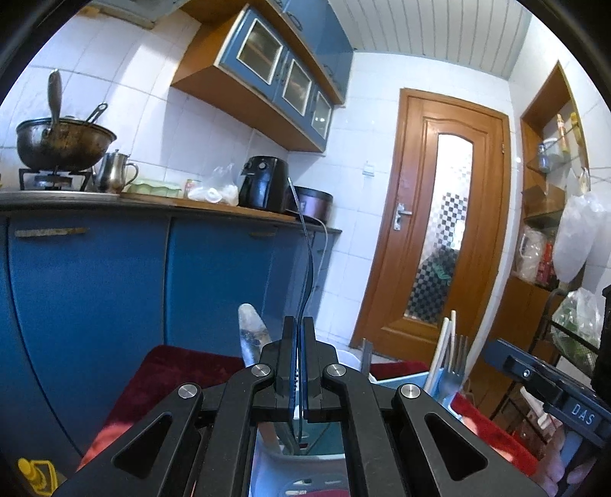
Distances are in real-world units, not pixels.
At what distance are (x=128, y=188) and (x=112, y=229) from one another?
1.602ft

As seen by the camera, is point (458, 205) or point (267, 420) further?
point (458, 205)

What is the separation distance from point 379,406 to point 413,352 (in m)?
1.657

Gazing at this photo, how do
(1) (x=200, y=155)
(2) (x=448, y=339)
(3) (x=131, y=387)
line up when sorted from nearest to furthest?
(2) (x=448, y=339)
(3) (x=131, y=387)
(1) (x=200, y=155)

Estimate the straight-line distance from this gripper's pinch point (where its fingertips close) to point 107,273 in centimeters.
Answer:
43.7

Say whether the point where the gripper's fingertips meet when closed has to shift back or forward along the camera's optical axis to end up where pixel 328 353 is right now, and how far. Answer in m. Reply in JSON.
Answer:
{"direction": "back", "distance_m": 0.038}

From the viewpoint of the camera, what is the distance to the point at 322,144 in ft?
4.963

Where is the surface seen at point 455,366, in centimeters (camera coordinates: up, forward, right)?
(-9.9, 17.3, 14.7)

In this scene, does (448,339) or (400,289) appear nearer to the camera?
(448,339)

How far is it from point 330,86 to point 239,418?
1.697m

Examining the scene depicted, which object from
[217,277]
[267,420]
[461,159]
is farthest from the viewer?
[461,159]

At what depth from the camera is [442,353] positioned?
7.11 inches

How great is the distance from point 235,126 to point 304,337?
1.372 m

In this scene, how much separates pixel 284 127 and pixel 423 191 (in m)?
0.953

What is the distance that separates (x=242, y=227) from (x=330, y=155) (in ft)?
3.804

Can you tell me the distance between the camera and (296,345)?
0.103 metres

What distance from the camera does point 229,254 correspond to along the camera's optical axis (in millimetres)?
687

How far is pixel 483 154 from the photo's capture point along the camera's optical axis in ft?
3.653

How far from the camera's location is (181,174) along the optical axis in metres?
0.955

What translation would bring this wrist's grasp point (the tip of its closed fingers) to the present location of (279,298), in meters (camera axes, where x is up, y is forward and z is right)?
(-0.132, 0.941, -0.097)

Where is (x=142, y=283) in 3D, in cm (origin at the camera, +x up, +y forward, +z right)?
(-4.9, 43.3, -34.9)

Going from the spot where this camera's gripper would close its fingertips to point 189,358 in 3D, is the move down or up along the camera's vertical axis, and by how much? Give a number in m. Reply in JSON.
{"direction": "down", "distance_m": 0.126}

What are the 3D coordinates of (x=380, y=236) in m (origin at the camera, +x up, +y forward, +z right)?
(0.167, 1.477, 0.523)

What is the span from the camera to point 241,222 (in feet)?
2.294

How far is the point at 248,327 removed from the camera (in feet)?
0.447

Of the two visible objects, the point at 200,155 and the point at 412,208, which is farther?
the point at 412,208

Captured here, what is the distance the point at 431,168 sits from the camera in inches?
51.02
